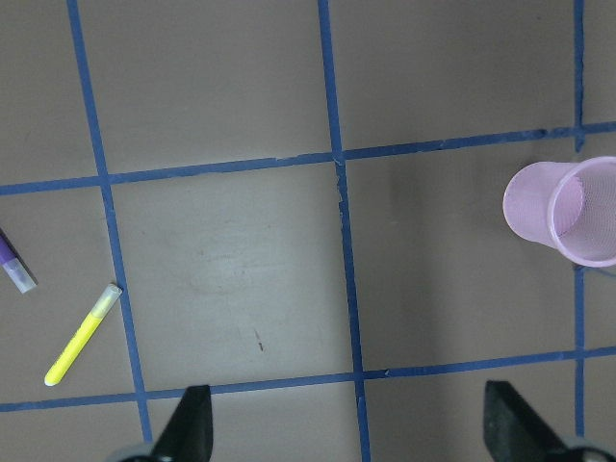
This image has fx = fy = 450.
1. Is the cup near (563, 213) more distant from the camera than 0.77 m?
No
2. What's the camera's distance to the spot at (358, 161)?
0.452 m
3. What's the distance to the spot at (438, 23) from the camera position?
0.431 m
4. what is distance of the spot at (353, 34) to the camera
0.433 m
